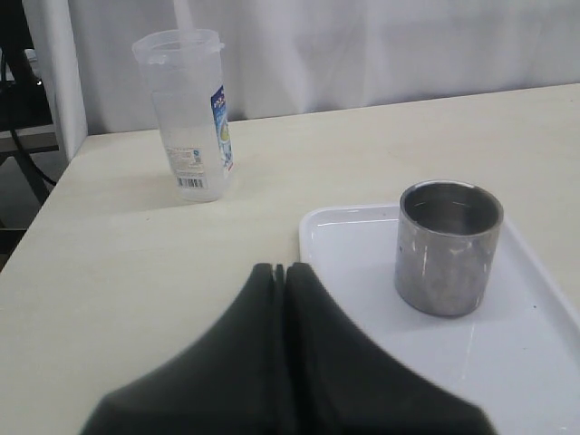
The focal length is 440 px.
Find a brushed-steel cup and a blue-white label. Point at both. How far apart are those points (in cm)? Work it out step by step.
Brushed-steel cup: pixel (449, 219), depth ≈ 35.4 cm
Blue-white label: pixel (218, 100), depth ≈ 45.3 cm
Gap in the image plane ≈ 23.0 cm
Depth gap = 45.3 - 35.4 = 9.9 cm
Total distance = sqrt(gap in the image plane^2 + depth gap^2) = sqrt(23.0^2 + 9.9^2) = 25.0 cm
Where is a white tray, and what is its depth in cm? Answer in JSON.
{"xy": [508, 357], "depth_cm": 30.7}
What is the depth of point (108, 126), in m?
0.674
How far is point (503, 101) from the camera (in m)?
0.663
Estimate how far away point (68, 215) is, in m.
0.499
